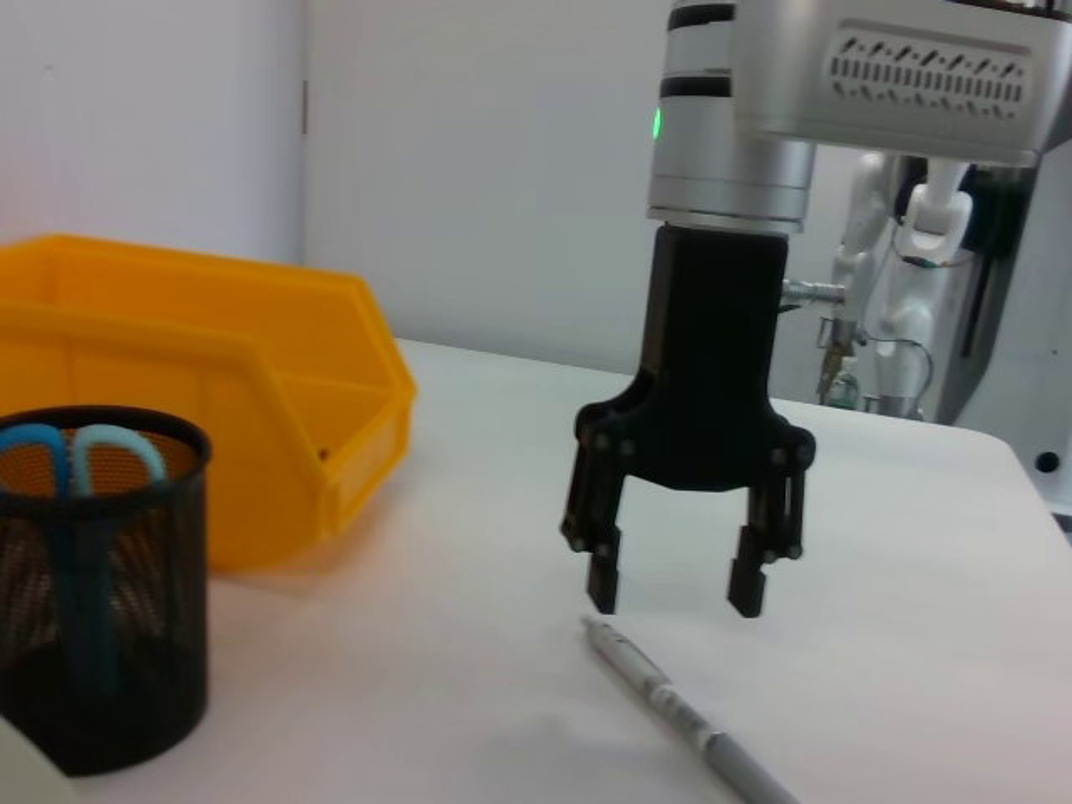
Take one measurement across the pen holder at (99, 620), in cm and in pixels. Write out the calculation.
Actual size: about 12.8 cm
Edge pixels: (105, 406), (105, 773)
Apparent size = 773 - 406 = 367 px
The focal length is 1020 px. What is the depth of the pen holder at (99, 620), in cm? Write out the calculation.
Depth = focal length * actual size / apparent size = 1020 * 12.8 / 367 = 35.6 cm
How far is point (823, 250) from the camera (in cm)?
257.2
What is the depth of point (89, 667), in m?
0.332
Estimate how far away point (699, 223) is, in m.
0.328
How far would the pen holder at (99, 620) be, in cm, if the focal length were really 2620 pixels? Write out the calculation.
Depth = focal length * actual size / apparent size = 2620 * 12.8 / 367 = 91.4 cm
